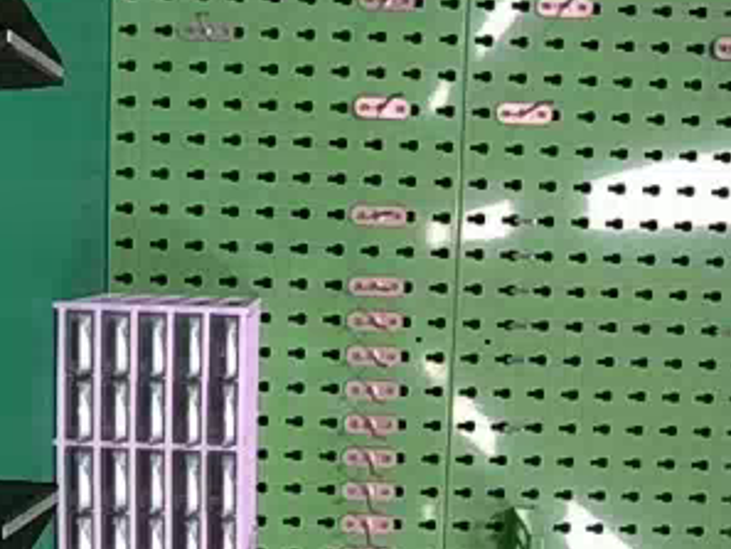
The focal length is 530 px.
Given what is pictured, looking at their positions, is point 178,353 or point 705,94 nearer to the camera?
point 178,353

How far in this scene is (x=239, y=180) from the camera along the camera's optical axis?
2.420ft

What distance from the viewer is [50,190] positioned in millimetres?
582

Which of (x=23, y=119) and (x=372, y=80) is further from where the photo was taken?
(x=372, y=80)

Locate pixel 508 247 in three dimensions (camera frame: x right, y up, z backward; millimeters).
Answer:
(201, 38, -779)

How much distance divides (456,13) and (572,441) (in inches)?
25.02

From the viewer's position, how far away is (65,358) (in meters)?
0.569

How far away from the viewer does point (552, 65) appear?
2.543 feet

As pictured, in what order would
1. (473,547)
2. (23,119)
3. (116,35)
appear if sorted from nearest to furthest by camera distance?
(23,119)
(116,35)
(473,547)

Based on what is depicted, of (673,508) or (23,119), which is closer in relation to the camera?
(23,119)

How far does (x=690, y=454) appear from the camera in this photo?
32.21 inches

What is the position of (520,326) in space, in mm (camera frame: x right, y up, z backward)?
(221, -75, -789)

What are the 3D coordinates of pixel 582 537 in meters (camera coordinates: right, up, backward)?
(0.318, -0.390, -0.807)

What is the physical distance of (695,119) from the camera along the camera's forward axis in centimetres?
80.4

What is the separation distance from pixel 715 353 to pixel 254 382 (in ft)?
2.183

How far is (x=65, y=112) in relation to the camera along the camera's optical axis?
60.5cm

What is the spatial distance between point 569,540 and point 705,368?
32.2 centimetres

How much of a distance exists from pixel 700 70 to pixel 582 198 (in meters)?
0.244

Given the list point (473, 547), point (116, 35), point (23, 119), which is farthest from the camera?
point (473, 547)

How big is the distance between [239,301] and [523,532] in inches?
19.91

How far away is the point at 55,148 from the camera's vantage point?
588mm

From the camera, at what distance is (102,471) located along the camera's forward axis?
0.585 metres

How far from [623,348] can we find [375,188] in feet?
1.405
